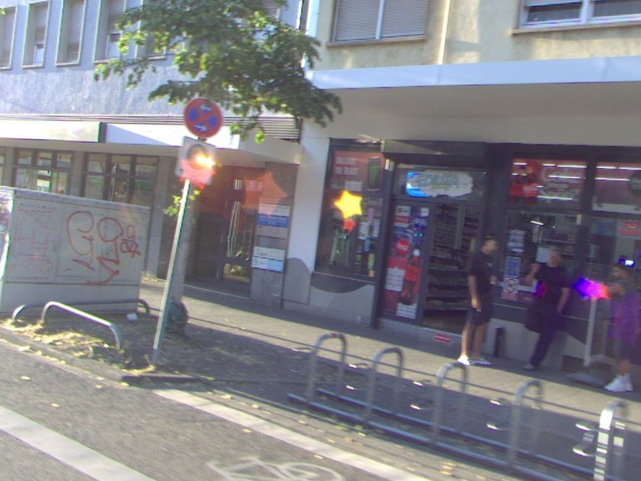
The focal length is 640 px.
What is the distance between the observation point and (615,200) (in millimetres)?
8666

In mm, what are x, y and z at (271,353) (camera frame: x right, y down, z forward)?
(-609, 1417, 8540)

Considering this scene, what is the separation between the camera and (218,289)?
1505 cm

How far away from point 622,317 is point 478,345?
207cm

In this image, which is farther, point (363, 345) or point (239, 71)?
point (363, 345)

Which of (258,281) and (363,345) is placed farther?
(258,281)

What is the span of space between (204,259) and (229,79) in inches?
336

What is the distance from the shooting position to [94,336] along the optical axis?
316 inches

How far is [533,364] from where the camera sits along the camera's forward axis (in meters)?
8.85

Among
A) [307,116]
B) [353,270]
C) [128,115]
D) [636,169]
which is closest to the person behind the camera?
[307,116]

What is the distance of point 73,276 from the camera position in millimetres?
10020

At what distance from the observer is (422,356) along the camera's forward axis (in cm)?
921

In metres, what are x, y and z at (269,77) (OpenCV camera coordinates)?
(-0.55, -1.77, 7.59)

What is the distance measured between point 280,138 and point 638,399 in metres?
8.35

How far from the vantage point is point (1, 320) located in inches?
364

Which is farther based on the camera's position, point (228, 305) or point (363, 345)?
point (228, 305)

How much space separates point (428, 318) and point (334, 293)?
203 centimetres

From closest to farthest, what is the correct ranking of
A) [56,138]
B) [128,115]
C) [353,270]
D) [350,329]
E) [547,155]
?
1. [547,155]
2. [350,329]
3. [353,270]
4. [56,138]
5. [128,115]

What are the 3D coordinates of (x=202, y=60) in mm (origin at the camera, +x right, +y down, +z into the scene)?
(-1124, -1705, 6736)

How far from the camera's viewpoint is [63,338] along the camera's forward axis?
7.98 meters

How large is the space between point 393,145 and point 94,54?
10.2 metres

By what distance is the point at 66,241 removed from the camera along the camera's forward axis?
9.90 metres

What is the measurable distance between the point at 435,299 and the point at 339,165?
3.53 m
